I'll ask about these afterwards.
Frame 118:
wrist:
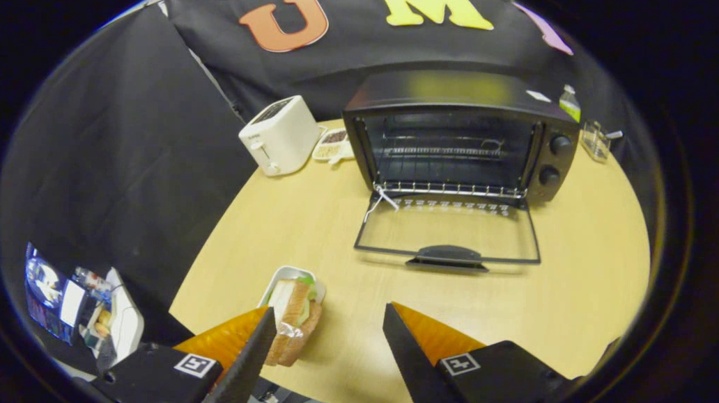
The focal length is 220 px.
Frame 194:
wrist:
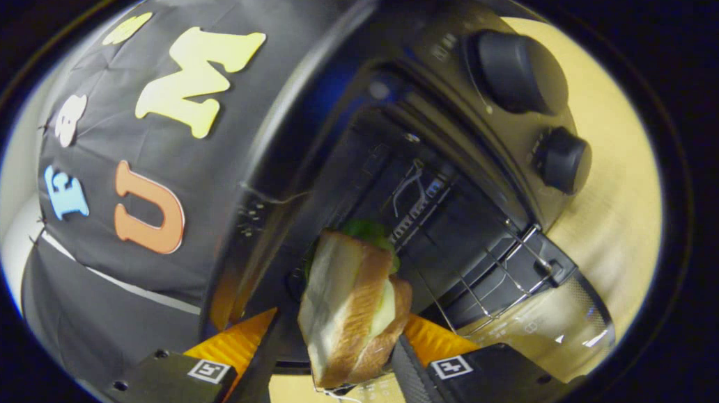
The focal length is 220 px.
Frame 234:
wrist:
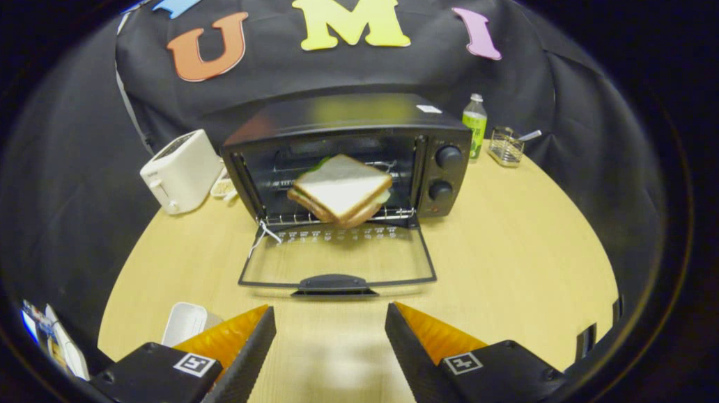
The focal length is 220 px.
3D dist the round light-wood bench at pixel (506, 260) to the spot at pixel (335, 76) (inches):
27.9
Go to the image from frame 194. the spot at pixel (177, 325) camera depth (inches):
18.4
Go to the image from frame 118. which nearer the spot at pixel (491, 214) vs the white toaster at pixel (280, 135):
spot at pixel (491, 214)
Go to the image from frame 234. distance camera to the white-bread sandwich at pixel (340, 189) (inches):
12.3
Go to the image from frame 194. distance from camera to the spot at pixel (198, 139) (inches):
17.0
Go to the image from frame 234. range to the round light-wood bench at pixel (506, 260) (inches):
12.4
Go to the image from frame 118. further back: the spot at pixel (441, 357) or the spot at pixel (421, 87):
spot at pixel (421, 87)
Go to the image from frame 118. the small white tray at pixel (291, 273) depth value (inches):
11.6
